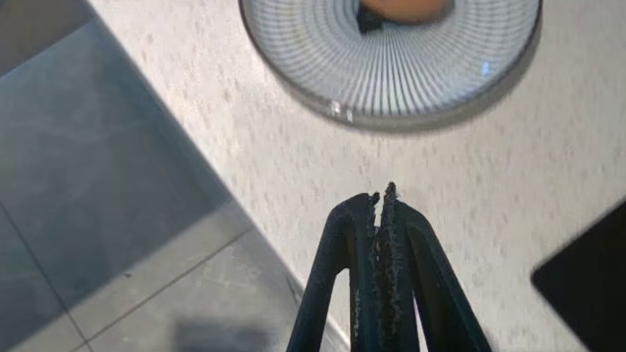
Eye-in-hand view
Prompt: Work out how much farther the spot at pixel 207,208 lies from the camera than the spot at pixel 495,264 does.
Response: 35.8 inches.

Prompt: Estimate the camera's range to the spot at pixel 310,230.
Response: 14.4 inches.

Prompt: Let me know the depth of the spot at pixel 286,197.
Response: 14.8 inches.

